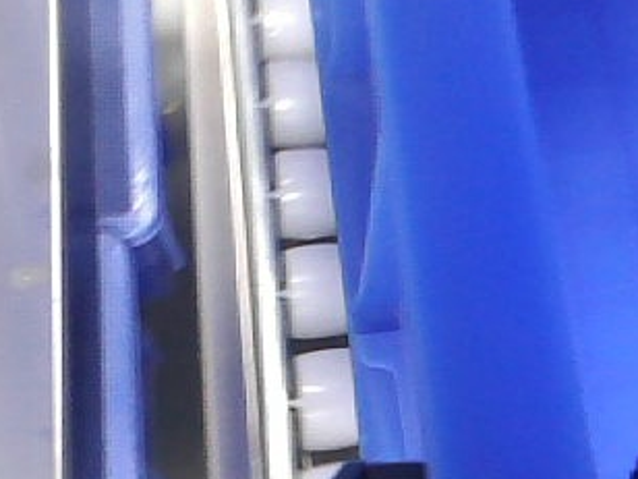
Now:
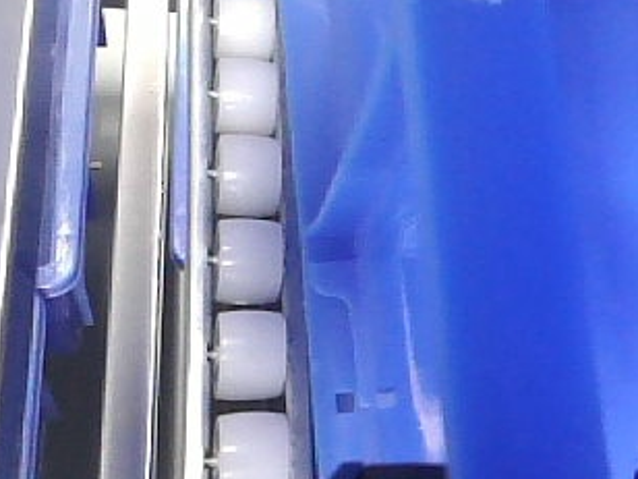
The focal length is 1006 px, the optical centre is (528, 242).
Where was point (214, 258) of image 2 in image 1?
[275, 193]
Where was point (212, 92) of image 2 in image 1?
[253, 19]
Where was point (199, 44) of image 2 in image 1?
out of view
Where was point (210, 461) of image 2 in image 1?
[293, 402]
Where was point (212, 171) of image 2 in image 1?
[262, 102]
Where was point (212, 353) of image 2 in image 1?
[283, 292]
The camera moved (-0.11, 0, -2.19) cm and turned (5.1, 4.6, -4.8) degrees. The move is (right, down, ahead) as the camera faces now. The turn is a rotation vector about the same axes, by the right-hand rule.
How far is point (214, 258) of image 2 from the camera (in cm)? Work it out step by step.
Same point in image 1: (275, 193)
Lens distortion: small
With the camera's turn undone = (275, 193) rotated by (-5.1, -4.6, 4.8) degrees = (189, 258)
Shift in x = 189 - 214 = -25 px
Pixels from centre = 189 - 528 = -339 px
Depth = (focal length * move right - pixels from centre * move ahead) / shift = (1006 * (-0.11) - (-339) * (-2.19)) / (-25) = (-110.66 - 742.41) / (-25) = -853.07 / (-25) = 34.1 cm
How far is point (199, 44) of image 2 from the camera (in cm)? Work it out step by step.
Same point in image 1: out of view, so can't triangulate
Depth by eye ≈ 37.4 cm
